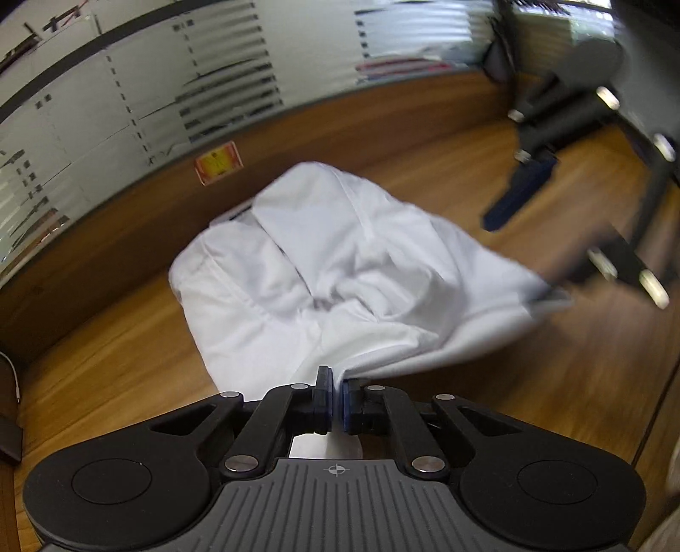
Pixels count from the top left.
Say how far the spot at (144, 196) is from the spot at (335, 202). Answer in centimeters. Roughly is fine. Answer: Approximately 22 cm.
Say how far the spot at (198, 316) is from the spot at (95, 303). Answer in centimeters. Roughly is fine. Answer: Approximately 21 cm.
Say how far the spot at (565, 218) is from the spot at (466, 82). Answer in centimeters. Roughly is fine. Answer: Approximately 32 cm.
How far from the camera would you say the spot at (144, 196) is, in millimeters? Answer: Approximately 308 mm.
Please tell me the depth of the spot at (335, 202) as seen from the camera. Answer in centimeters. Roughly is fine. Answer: Approximately 31 cm.
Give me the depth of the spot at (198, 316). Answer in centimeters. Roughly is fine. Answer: Approximately 26 cm.
